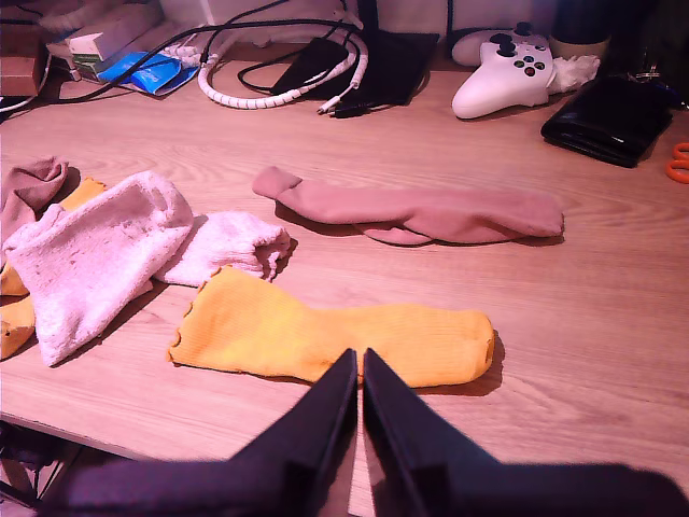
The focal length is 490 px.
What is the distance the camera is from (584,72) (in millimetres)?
522

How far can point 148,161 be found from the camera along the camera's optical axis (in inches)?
21.71

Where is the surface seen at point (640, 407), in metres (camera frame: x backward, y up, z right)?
(-0.294, -0.088, 0.173)

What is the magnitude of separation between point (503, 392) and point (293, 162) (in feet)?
1.055

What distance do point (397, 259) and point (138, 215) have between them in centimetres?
21.6

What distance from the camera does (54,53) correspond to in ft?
2.309

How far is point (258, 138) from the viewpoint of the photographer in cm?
55.7

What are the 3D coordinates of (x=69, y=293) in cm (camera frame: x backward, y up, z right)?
(-37.8, -2.5, -21.8)

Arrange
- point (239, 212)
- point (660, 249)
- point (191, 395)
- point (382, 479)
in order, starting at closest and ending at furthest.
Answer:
point (382, 479)
point (191, 395)
point (660, 249)
point (239, 212)

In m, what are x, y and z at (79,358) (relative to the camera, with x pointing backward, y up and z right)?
(-0.371, -0.073, -0.206)

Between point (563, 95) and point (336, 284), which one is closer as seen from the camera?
point (336, 284)

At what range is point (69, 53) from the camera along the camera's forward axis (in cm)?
69.1

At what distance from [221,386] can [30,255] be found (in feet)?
0.598

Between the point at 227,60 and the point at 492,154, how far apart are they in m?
0.433

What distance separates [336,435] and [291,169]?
443 millimetres

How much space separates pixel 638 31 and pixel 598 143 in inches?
5.63

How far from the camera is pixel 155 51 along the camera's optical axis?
66.1 cm

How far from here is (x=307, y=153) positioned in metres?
0.526

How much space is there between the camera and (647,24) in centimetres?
48.3

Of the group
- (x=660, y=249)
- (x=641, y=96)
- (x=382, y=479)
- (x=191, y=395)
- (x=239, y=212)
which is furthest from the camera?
(x=641, y=96)

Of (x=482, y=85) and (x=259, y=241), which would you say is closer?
(x=259, y=241)

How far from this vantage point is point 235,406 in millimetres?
327

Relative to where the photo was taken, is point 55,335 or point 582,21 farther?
point 582,21
